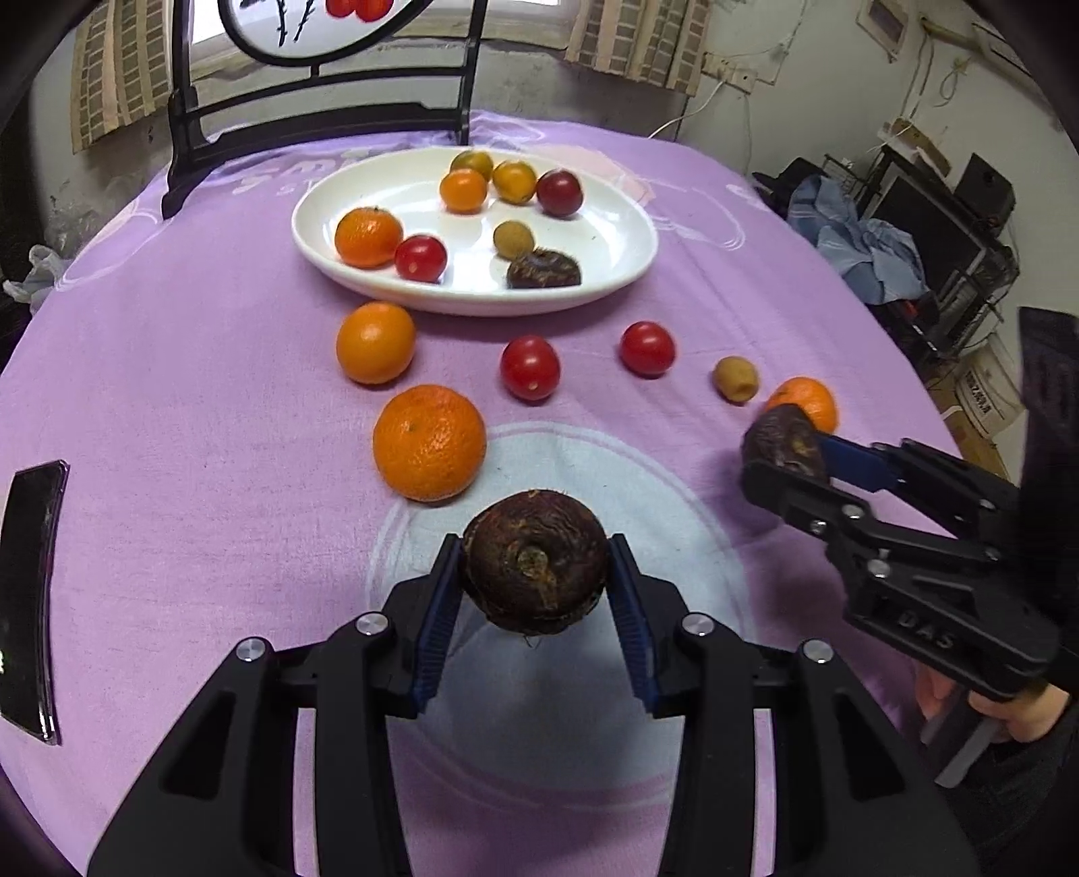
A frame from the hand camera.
Operator: If the dark wrinkled fruit @ [533, 549] gets picked up only if it is not farther from the camera than the red tomato @ [530, 366], does the dark wrinkled fruit @ [533, 549] get picked up?
Robot: Yes
Operator: Is the claim 'the red tomato @ [530, 366] is nearer the camera than the dark wrinkled fruit @ [533, 549]' false?
Robot: Yes
